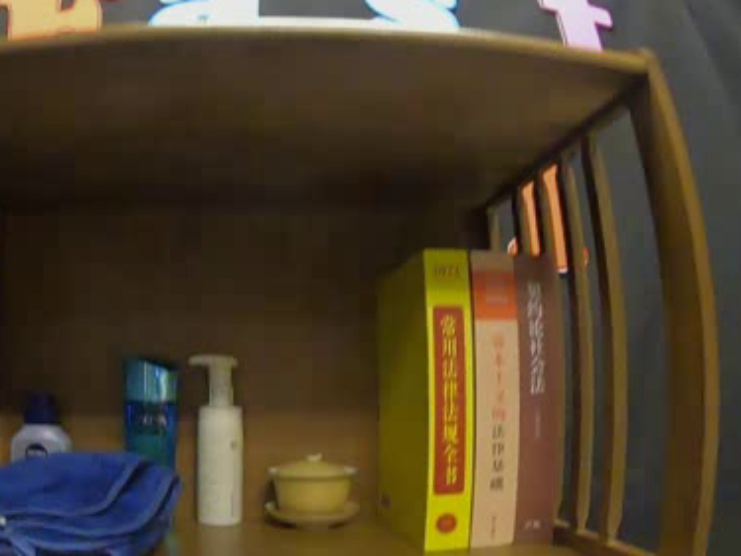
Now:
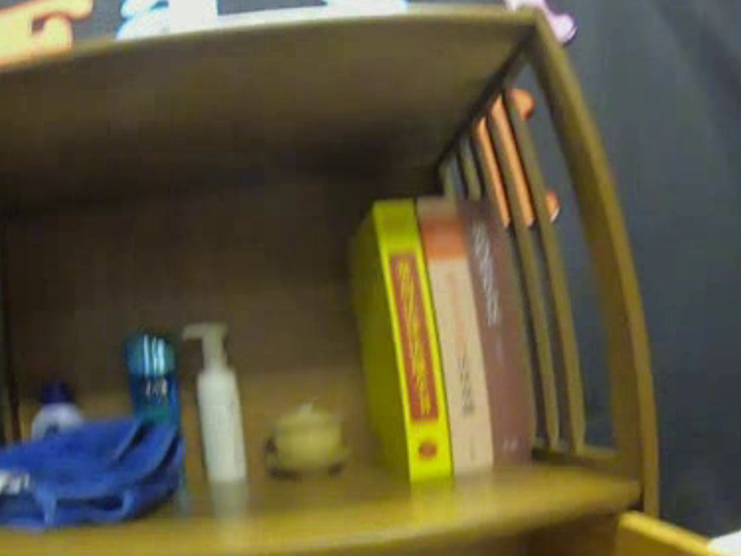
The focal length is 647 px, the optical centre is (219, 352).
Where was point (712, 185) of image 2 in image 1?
[740, 247]
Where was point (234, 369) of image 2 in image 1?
[240, 405]
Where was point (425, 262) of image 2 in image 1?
[473, 319]
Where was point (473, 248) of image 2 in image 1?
[525, 309]
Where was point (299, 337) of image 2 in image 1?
[314, 377]
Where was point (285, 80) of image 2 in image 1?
[353, 95]
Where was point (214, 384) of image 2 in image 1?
[217, 420]
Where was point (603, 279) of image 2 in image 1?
[681, 372]
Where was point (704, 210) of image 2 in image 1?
[729, 273]
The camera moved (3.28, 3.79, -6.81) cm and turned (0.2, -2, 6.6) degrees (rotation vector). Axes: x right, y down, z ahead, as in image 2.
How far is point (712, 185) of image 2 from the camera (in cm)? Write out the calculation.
Same point in image 1: (740, 247)
Lens distortion: too large to triangulate
Depth ~ 103.7 cm
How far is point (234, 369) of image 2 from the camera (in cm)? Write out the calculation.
Same point in image 1: (240, 405)
Lens distortion: too large to triangulate
Depth ~ 74.7 cm
